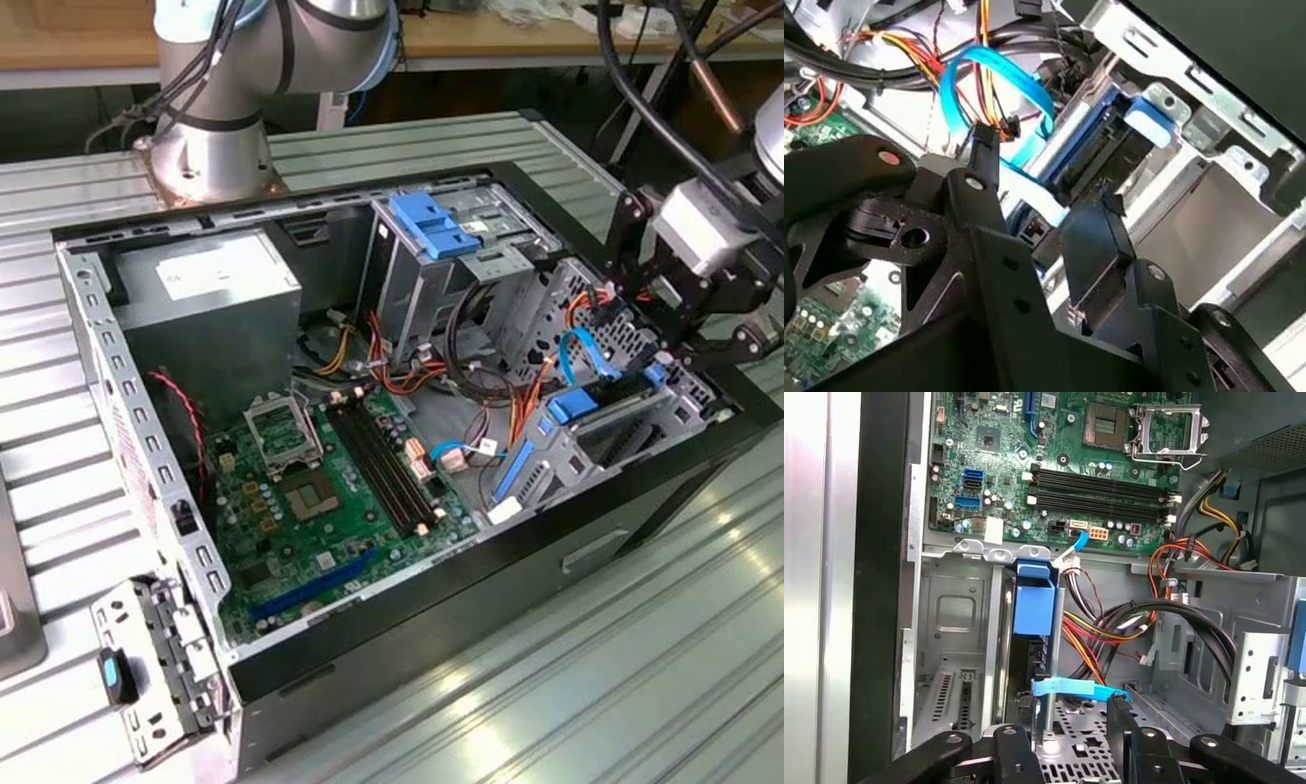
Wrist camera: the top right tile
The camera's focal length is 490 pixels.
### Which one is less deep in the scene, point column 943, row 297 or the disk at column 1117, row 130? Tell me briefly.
Point column 943, row 297, it seems.

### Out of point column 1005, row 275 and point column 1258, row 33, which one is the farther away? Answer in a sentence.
That would be point column 1258, row 33.

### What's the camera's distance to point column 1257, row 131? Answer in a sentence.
The depth is 16.1 centimetres.

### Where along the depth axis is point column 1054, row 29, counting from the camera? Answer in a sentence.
Point column 1054, row 29 sits about 25.2 centimetres away.

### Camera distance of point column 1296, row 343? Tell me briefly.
Approximately 37.6 centimetres.

